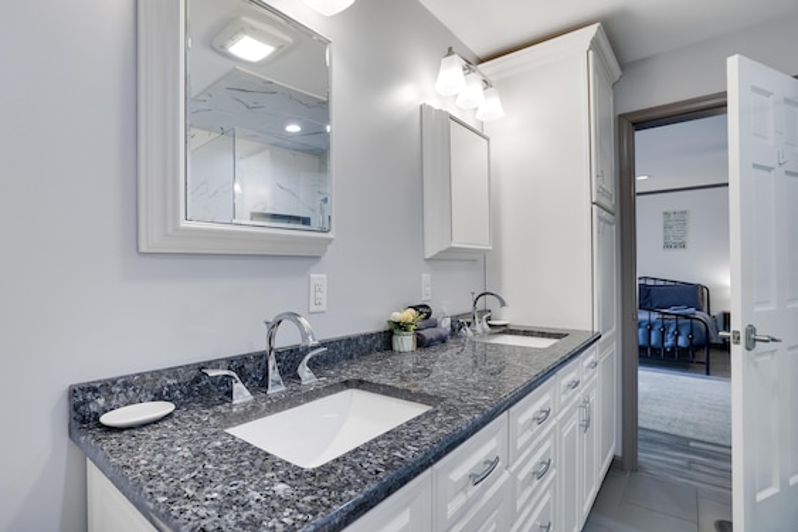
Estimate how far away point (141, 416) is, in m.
0.841
